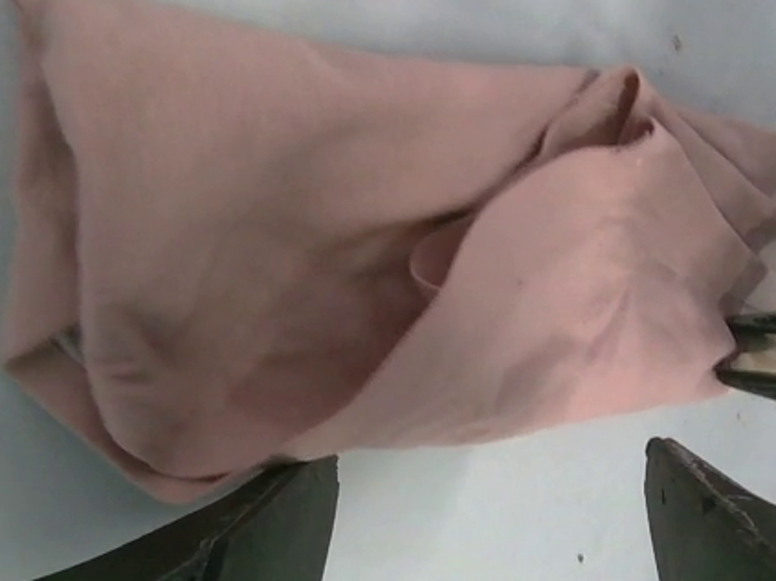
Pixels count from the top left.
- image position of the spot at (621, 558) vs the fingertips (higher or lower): lower
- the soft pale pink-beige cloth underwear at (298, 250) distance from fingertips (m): 0.055
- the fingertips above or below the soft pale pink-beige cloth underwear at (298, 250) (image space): below
